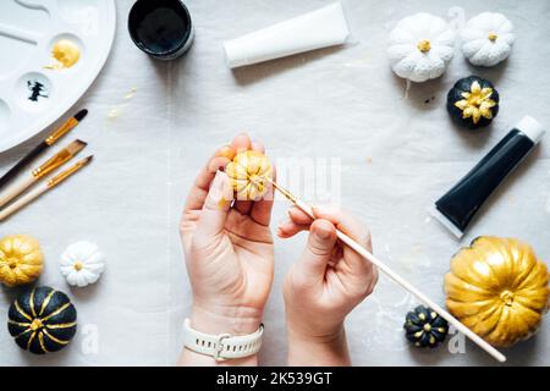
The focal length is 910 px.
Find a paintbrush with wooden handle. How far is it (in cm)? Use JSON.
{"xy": [395, 275], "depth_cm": 72.8}
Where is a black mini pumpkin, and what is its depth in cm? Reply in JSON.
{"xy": [42, 320], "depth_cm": 82.1}
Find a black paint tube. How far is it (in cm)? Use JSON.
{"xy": [487, 176], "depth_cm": 84.9}
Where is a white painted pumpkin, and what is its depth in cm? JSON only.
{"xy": [421, 47], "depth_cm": 82.9}
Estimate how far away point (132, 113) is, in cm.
86.6
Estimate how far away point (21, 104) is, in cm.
86.3
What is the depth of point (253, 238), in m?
0.830
